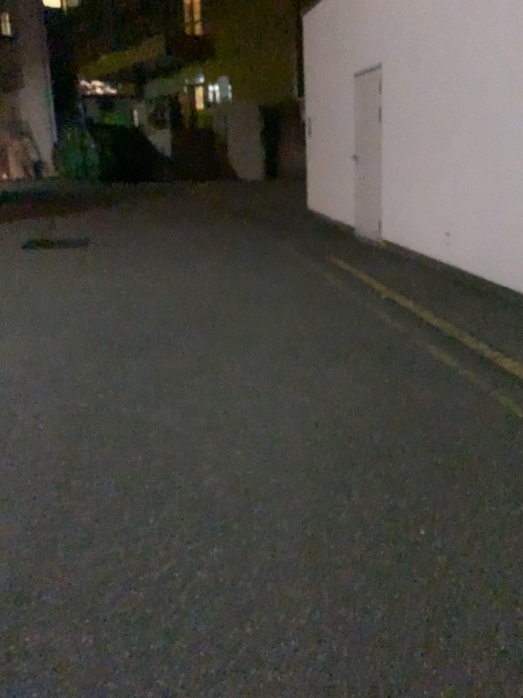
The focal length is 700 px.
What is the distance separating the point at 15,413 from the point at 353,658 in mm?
2420

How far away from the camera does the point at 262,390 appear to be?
3946 millimetres

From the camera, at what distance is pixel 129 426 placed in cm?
352

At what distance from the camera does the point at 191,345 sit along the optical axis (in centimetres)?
476

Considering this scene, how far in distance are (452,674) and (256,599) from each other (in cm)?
62

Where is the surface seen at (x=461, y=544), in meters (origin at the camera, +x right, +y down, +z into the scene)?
(0.71, 0.69, 2.47)

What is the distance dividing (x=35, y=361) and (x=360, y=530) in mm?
2751

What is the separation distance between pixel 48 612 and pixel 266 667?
2.32 ft

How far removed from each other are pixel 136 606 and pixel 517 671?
1.11m

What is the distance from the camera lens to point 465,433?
3.36 meters

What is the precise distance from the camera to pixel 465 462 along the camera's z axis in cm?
307

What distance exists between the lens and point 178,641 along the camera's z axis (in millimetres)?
2030

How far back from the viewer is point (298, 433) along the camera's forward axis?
11.1 feet

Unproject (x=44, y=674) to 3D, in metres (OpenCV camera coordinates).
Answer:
(-0.58, 0.88, 1.93)

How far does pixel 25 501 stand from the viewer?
2826 mm

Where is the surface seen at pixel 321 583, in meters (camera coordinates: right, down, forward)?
(0.19, 0.75, 2.27)

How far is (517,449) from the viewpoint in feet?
10.5

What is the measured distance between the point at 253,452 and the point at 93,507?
0.77m
